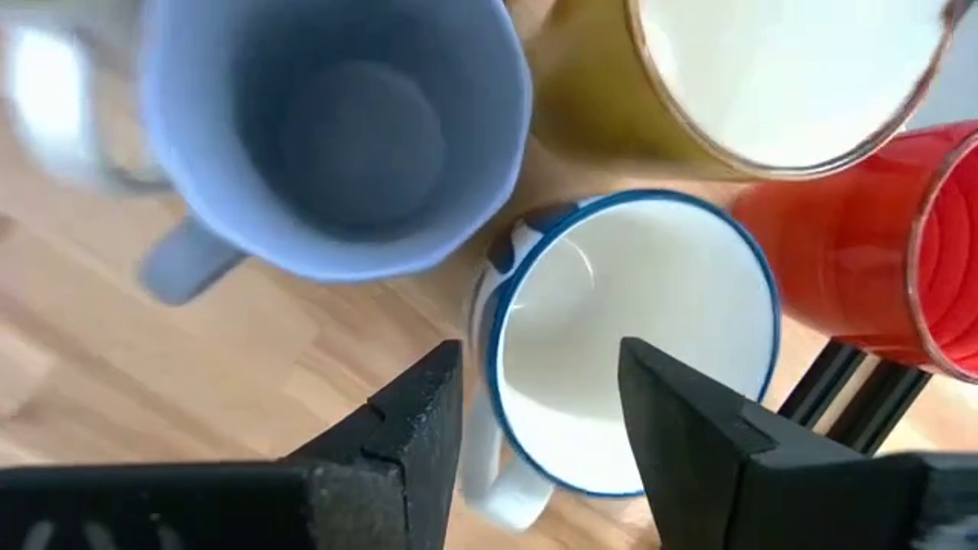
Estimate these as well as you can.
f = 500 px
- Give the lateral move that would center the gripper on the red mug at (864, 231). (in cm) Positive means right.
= +11.3
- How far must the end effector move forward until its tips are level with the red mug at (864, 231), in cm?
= 6.5
